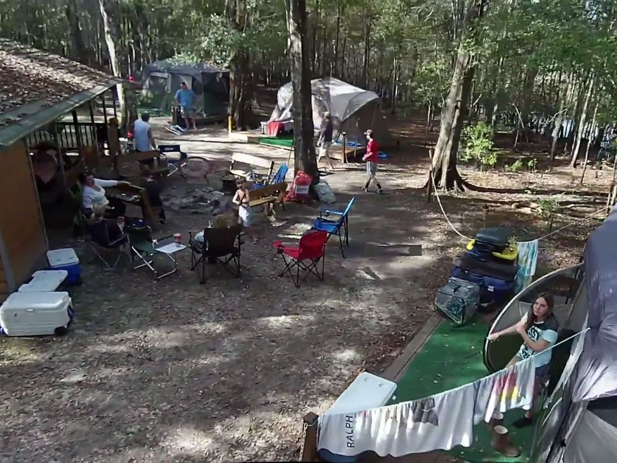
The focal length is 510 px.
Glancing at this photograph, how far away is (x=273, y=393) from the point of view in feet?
16.0

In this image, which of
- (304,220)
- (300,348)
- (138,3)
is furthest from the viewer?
(138,3)

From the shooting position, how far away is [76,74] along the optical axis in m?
10.3

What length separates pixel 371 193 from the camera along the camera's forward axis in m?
11.7

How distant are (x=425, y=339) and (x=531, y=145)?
15.5m

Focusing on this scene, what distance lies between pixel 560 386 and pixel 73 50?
121ft

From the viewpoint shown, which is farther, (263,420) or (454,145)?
(454,145)

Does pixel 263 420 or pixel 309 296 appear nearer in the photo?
pixel 263 420

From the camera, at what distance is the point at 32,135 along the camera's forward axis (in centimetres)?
1116

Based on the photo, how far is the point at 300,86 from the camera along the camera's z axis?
11.0 meters

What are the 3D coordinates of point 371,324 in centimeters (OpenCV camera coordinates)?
(77, 112, 618)

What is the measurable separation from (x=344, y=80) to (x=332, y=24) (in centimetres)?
320

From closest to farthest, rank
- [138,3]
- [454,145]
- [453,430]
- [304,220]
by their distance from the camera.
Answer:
[453,430] < [304,220] < [454,145] < [138,3]

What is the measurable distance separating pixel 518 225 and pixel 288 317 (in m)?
5.77

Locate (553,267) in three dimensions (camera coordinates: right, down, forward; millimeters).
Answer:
(3754, 545, 7793)

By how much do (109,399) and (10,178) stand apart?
143 inches

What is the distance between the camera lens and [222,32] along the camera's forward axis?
16.4 m

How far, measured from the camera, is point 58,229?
8.70 metres

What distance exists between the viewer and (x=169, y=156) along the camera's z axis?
43.4 feet

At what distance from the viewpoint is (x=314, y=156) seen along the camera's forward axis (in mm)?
11391

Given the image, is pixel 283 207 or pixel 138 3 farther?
pixel 138 3

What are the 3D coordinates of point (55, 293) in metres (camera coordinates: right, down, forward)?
(-2.87, 0.70, 5.75)

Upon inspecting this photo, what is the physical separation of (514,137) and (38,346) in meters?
18.8
